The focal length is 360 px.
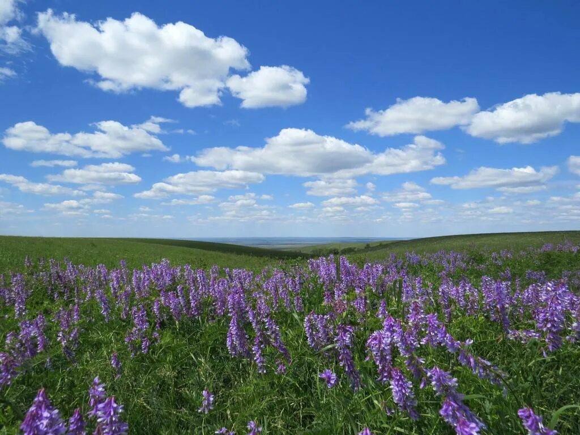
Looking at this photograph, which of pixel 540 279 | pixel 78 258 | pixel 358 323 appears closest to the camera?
pixel 358 323

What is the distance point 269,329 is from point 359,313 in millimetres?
1737

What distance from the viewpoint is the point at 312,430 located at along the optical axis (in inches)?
153

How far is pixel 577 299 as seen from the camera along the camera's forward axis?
19.1 ft

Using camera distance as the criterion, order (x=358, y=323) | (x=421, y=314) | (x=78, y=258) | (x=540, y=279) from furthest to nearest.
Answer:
(x=78, y=258) → (x=540, y=279) → (x=358, y=323) → (x=421, y=314)

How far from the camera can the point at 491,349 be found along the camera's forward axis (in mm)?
5750

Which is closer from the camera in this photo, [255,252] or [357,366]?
[357,366]

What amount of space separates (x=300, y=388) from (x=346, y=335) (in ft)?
3.97

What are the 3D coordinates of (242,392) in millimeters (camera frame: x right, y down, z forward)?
(-648, 2401, 4945)

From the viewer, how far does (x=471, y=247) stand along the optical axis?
2458 centimetres

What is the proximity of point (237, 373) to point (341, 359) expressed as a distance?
2217 mm

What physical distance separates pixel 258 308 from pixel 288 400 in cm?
233

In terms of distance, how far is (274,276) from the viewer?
404 inches

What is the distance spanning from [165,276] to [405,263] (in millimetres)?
11878

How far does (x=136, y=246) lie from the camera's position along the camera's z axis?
33.5m

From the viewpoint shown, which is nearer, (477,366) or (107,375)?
(477,366)

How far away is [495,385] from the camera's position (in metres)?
4.00

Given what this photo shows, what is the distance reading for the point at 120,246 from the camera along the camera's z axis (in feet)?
105

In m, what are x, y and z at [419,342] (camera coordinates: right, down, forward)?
(1.82, 1.77, 5.09)

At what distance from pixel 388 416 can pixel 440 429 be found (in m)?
0.66

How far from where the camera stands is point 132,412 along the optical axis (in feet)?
15.0

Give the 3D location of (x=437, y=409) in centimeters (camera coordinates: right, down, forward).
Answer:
(156, 202, 381)

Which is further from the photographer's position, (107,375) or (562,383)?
(107,375)
